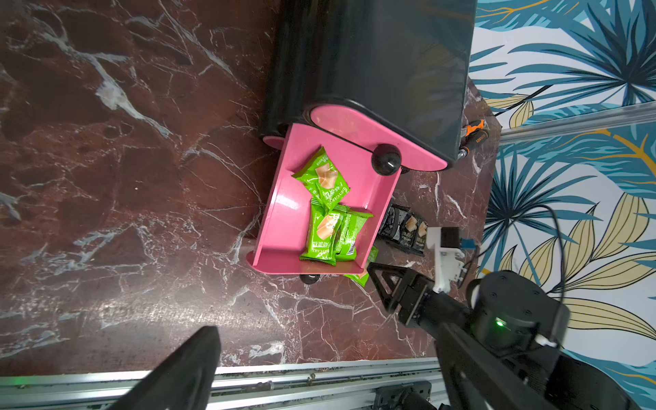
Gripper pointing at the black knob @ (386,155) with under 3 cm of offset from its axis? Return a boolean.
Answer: False
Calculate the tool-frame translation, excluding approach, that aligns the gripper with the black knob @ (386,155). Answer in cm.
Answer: 5.9 cm to the right and 2.5 cm up
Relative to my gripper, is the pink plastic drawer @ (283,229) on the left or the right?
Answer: Left
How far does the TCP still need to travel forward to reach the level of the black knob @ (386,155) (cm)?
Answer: Roughly 16.2 cm
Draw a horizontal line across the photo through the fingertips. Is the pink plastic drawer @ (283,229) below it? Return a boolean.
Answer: False
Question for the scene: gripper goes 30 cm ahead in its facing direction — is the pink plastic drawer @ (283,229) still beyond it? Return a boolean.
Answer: False
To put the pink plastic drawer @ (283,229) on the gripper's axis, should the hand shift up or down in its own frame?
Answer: Down
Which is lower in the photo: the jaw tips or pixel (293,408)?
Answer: Pixel (293,408)
